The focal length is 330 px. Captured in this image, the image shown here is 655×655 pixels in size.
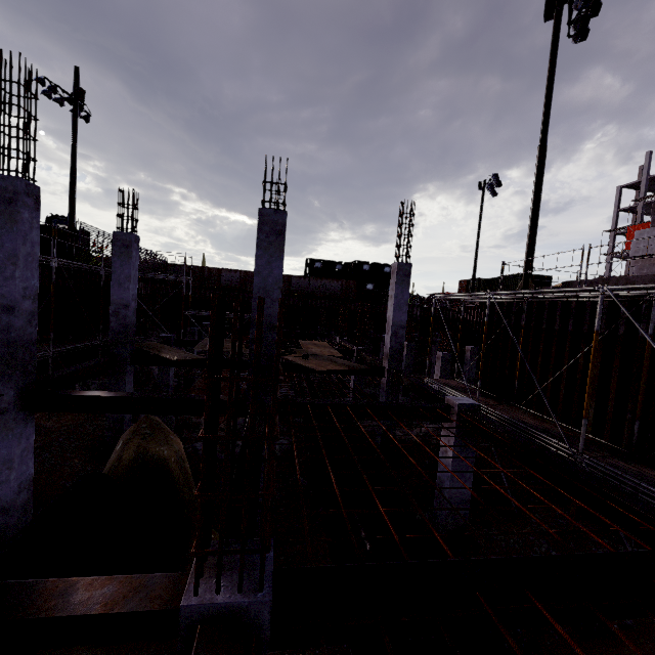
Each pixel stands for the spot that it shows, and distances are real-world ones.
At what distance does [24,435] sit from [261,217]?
664 cm

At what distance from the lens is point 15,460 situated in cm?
656

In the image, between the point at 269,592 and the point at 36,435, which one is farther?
the point at 36,435

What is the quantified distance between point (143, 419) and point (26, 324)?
3.66 m

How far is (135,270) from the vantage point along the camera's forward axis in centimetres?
1148

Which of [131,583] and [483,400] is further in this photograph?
[483,400]

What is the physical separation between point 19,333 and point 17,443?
7.34 ft

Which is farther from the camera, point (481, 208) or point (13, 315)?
point (481, 208)

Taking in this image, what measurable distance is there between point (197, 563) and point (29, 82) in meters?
9.21

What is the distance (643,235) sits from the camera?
36.9ft

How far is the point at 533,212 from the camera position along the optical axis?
12812 mm

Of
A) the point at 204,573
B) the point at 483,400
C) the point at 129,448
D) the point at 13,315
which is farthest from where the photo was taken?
the point at 483,400

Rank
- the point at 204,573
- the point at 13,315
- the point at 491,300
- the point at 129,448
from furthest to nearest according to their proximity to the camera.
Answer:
the point at 491,300 > the point at 129,448 > the point at 13,315 > the point at 204,573

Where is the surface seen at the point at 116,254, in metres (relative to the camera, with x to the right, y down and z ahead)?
(-7.10, -2.46, 11.01)

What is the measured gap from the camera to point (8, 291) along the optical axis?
6.23m

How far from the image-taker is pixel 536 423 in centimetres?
994

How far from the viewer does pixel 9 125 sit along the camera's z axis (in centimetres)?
608

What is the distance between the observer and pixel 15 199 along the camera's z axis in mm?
6141

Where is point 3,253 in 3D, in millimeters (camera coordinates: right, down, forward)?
(-6104, -1398, 6172)

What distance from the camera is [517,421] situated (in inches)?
396

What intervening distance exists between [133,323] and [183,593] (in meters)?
11.1

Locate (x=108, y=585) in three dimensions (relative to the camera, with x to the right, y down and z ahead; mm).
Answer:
(-1624, 1920, 2434)

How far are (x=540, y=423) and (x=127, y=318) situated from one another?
45.3ft
